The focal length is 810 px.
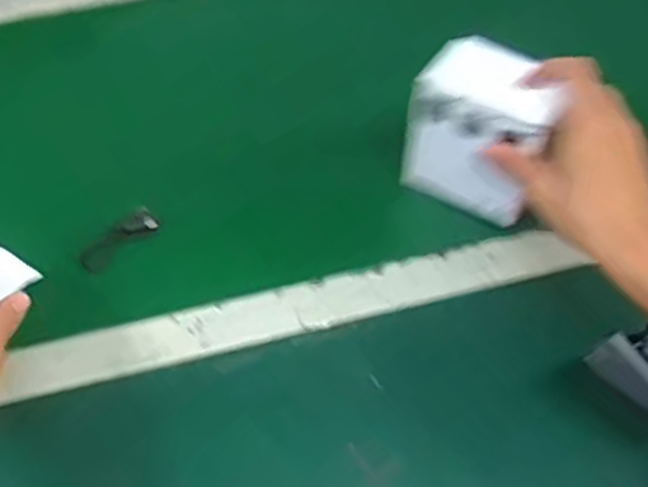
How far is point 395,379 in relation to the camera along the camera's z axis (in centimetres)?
58.7

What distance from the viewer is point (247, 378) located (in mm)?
577

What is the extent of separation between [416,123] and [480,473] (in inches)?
10.72

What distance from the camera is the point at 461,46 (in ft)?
2.13

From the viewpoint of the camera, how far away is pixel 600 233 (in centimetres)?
55.6

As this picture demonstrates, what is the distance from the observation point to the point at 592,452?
0.56 meters

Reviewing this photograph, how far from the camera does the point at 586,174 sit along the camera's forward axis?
562mm

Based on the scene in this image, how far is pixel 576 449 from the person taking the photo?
1.833ft

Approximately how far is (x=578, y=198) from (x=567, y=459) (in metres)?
0.17

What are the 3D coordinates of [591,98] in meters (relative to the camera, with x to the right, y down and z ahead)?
(0.183, -0.101, 0.585)

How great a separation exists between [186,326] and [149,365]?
1.60 inches

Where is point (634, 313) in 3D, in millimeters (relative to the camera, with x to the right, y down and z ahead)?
(202, 46, 555)

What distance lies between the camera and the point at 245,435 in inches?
21.93

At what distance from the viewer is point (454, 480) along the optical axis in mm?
556

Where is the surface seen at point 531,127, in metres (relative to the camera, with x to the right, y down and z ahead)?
(0.148, -0.084, 0.606)

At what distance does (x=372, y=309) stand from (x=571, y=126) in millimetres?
194

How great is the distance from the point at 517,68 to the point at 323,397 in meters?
0.29
